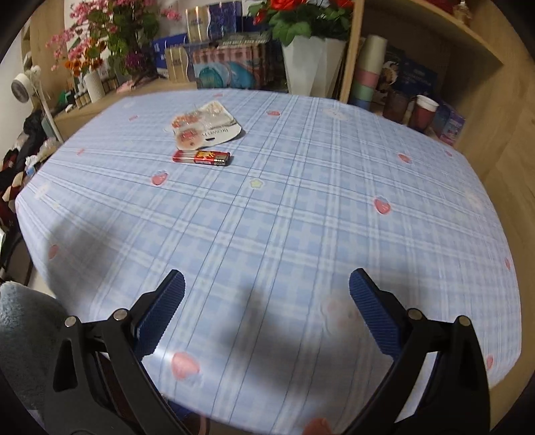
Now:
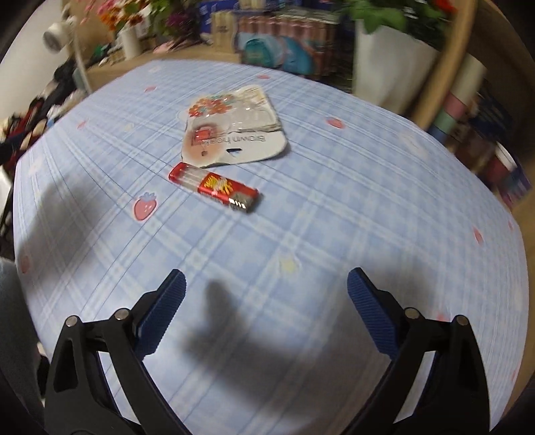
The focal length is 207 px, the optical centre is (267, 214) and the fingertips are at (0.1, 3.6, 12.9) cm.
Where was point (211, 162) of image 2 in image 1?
[197, 147]
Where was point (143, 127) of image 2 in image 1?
[141, 141]
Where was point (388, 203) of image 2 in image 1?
[315, 147]
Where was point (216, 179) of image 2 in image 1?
[204, 152]
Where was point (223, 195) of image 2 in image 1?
[210, 158]
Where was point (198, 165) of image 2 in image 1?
[190, 149]
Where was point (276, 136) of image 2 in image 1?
[235, 127]
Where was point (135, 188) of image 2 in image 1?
[149, 171]
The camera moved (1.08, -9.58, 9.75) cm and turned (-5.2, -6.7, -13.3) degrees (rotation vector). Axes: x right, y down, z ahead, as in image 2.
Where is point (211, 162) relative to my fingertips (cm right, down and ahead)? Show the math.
Match in image 1: (197, 147)
Lens distortion: too large to triangulate
Estimated depth ≈ 18.7 cm
Right of the camera ≈ -5.4 cm
Down from the camera ≈ -4.9 cm
Offset = (right, down, depth) - fingertips = (-5.4, -4.9, 18.7) - (0.1, 3.6, 12.9) = (-5.5, -8.5, 5.8) cm
Between the fingers? no
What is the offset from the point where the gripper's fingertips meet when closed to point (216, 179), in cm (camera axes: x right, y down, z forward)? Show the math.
Match in image 1: (204, 152)
Lens distortion: too large to triangulate
Estimated depth ≈ 17.0 cm
Right of the camera ≈ -4.4 cm
Down from the camera ≈ -3.0 cm
Offset = (right, down, depth) - fingertips = (-4.4, -3.0, 17.0) - (0.1, 3.6, 12.9) = (-4.5, -6.6, 4.1) cm
Between the fingers? no
